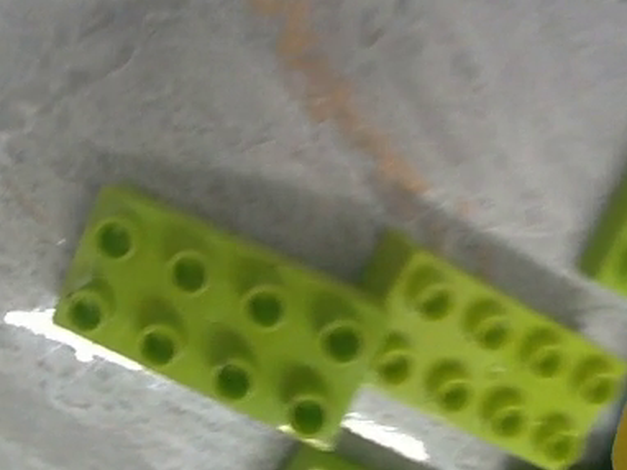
1. Is the breadth of the lime green brick near 273,339 smaller than 0.02 m?
A) No B) Yes
A) No
2. Length of the lime green brick near 273,339 (longest side)?
A) 0.12 m B) 0.06 m
B) 0.06 m
